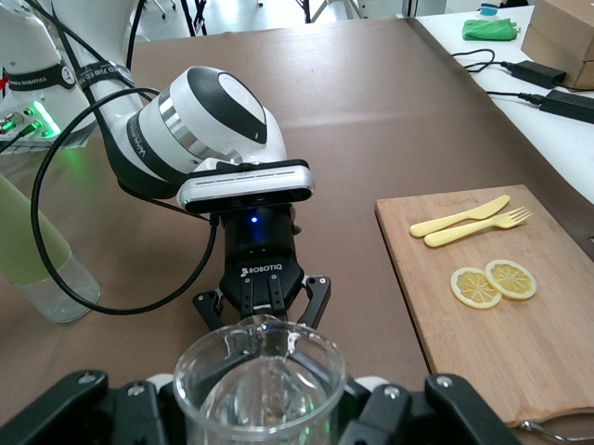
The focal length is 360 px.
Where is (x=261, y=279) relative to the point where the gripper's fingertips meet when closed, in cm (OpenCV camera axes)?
(-1.9, -1.7, 11.7)

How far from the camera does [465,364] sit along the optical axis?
366mm

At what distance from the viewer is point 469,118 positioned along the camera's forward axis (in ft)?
2.478

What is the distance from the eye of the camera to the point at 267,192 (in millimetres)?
267

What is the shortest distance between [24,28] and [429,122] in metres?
0.835

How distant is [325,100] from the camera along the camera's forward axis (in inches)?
34.07

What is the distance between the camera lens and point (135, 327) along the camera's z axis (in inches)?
17.84

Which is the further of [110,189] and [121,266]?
[110,189]

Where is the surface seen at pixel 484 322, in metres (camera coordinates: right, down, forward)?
(0.206, 0.110, 0.399)

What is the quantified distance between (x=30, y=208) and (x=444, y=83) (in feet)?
2.895

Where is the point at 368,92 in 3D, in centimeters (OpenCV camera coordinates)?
(16.8, -32.5, 88.0)

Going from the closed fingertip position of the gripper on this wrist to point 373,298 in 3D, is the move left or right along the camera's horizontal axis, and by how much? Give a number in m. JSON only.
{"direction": "right", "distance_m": 0.105}

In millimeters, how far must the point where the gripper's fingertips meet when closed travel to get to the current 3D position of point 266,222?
144

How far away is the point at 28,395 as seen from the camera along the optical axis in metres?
0.400

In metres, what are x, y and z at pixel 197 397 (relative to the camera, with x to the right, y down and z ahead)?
(-0.031, 0.052, 0.108)

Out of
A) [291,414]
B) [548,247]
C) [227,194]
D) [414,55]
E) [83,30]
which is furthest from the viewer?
[414,55]

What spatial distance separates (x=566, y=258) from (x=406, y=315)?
0.730ft

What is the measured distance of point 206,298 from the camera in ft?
0.967

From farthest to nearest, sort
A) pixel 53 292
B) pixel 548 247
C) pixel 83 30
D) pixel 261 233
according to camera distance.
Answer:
1. pixel 548 247
2. pixel 53 292
3. pixel 83 30
4. pixel 261 233

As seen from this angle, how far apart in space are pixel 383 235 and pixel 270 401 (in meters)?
0.436

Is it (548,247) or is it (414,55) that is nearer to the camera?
(548,247)

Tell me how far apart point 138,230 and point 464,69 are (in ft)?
2.908

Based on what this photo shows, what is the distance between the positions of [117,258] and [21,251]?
0.161 meters

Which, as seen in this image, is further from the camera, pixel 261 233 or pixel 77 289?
pixel 77 289

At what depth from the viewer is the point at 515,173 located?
610 mm

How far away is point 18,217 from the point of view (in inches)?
14.78

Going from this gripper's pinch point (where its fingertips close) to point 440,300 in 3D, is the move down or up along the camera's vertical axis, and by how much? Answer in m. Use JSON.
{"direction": "down", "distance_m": 0.031}
